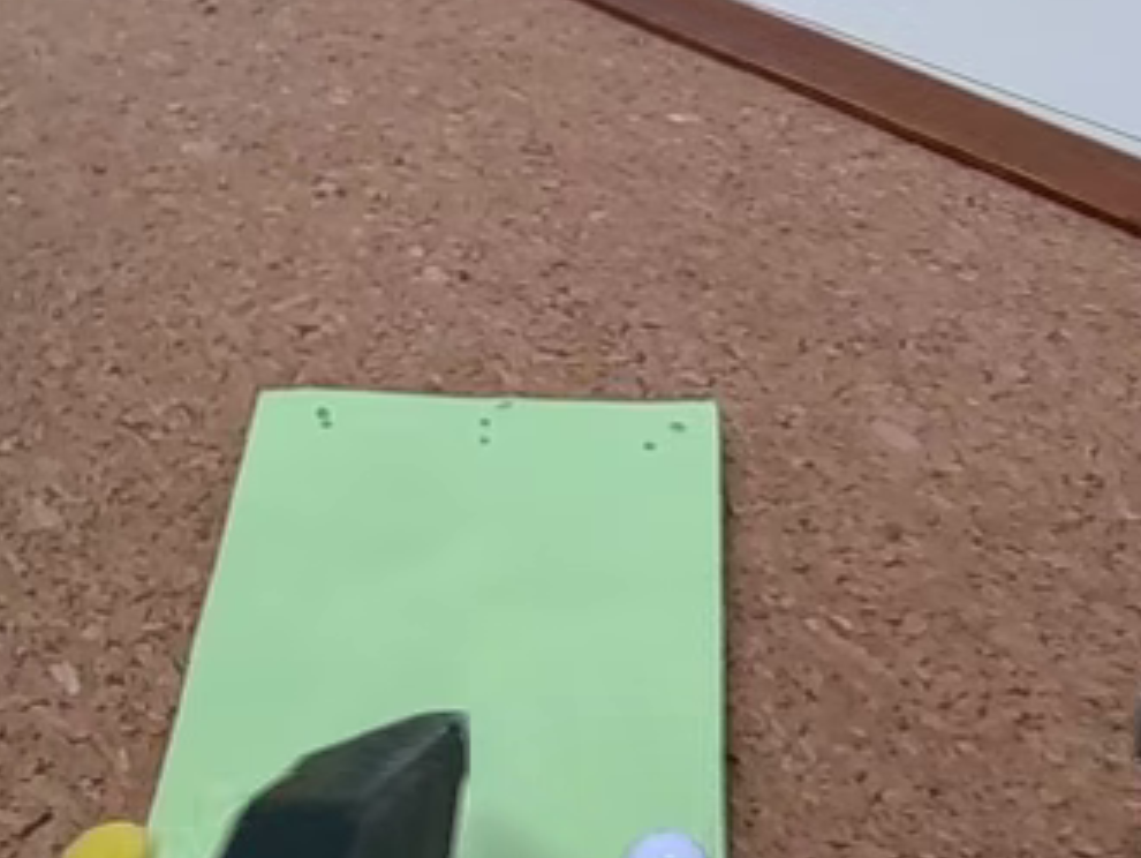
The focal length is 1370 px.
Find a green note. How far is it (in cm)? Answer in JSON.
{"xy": [503, 562], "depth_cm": 14.0}
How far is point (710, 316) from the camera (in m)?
0.17
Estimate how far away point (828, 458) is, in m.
0.15
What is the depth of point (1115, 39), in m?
0.26
